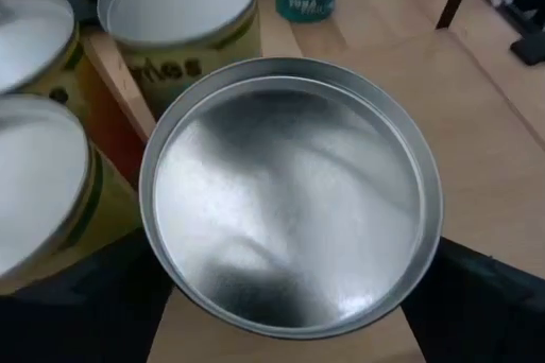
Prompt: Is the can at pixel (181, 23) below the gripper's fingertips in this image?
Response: no

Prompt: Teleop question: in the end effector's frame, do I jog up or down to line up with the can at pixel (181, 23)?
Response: up

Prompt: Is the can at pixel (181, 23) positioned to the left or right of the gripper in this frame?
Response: left

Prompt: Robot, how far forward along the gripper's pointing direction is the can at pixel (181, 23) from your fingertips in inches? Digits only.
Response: 1.8

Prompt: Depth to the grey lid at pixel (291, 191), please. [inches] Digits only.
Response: 3.4

